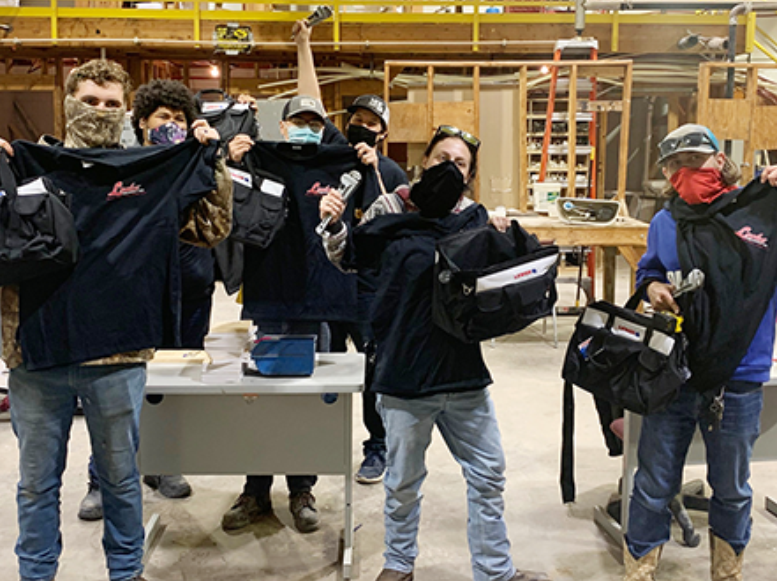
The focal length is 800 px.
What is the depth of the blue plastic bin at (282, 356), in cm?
286.9
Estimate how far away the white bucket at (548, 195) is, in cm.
657.4
